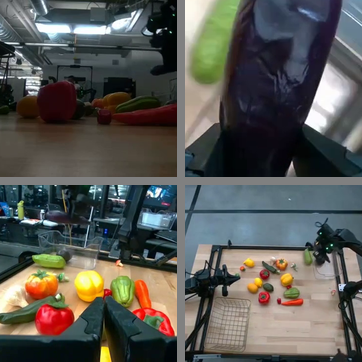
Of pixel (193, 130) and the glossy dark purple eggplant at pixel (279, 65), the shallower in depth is the glossy dark purple eggplant at pixel (279, 65).
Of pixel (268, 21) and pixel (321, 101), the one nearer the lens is pixel (268, 21).
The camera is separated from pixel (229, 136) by 90 mm.
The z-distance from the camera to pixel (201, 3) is 265 mm.
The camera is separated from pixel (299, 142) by 93 mm.
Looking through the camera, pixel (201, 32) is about 230 mm away.
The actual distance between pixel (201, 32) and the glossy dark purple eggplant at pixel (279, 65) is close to 177 mm.
